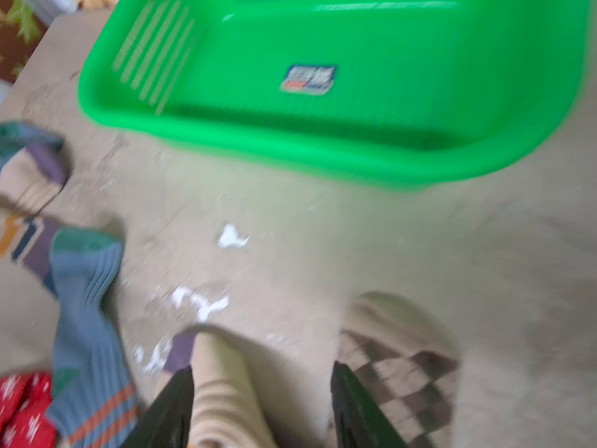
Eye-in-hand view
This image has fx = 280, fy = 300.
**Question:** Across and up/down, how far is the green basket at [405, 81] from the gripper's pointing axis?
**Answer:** 0.138 meters right and 0.086 meters up

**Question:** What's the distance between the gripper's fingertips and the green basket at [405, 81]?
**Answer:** 0.286 meters

